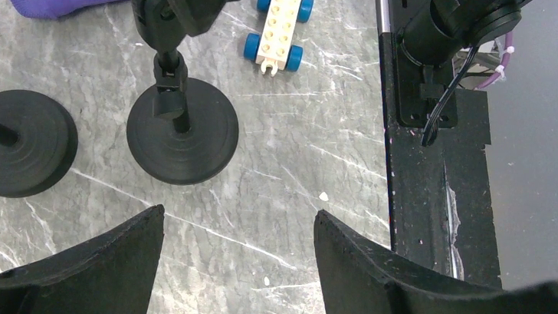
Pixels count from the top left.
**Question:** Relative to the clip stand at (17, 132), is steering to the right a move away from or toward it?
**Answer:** Away from

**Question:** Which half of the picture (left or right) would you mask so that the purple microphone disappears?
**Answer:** Left

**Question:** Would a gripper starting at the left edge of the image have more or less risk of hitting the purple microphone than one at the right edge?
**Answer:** More

